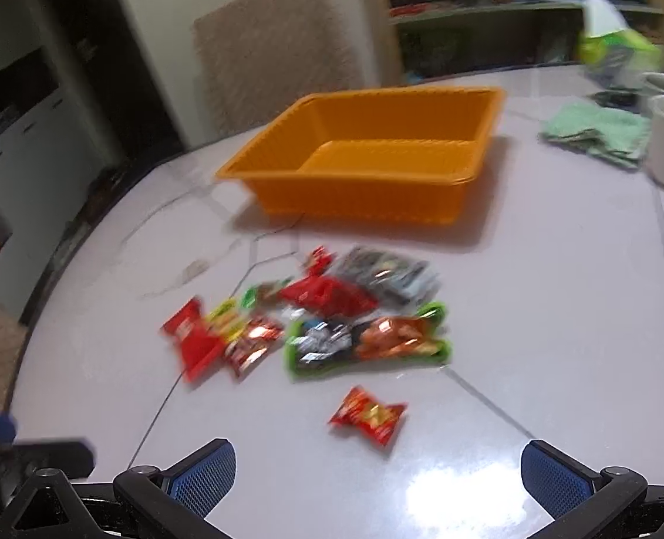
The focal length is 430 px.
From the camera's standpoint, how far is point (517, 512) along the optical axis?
20.3 centimetres

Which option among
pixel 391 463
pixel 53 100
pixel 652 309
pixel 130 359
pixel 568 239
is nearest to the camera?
pixel 391 463

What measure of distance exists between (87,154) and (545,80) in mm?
3079

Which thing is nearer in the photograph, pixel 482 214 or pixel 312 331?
pixel 312 331

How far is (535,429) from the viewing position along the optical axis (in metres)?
0.237

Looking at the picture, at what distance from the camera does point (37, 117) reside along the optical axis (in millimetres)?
2240

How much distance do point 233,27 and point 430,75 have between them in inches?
26.16

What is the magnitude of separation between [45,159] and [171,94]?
4.958ft

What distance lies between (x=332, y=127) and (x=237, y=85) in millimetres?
795

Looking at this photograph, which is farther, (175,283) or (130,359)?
(175,283)

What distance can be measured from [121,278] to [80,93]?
300.2cm

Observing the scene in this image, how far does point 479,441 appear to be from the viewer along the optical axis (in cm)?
24.3

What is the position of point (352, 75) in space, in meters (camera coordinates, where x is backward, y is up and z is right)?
(-1.219, 0.580, 0.048)

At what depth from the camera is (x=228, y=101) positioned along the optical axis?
1.250 meters

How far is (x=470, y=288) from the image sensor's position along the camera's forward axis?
33.7cm

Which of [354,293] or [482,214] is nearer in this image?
[354,293]

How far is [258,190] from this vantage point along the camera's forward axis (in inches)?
18.52

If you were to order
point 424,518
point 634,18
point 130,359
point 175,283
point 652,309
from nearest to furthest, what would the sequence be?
point 424,518 → point 652,309 → point 130,359 → point 175,283 → point 634,18

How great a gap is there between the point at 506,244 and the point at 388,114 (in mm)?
259

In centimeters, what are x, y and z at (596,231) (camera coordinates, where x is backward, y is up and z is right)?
(-34.5, 4.2, 23.5)

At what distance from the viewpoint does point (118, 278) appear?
19.95 inches

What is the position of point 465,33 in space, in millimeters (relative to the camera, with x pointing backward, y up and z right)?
(-1346, 857, 437)

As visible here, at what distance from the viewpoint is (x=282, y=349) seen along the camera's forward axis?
0.345 m
